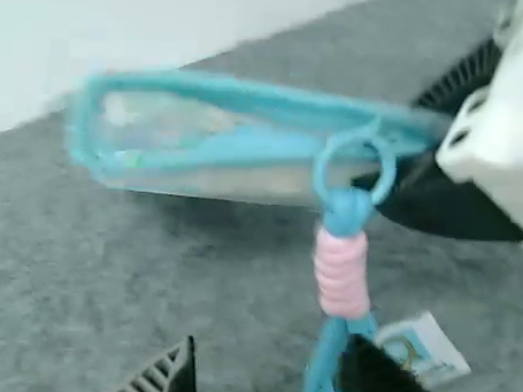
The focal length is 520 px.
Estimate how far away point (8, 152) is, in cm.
41.2
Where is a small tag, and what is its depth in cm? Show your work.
Pixel: (415, 340)
Edges: (398, 322), (443, 382)
Size in the image = sqrt((443 - 398)^2 + (382 - 322)^2) = 75 px
True size ≈ 3.5 cm
Distance from the camera = focal length * true size / size in the image = 520 * 3.5 / 75 = 24.3 cm
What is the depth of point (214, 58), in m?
0.470
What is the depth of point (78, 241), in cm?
32.8
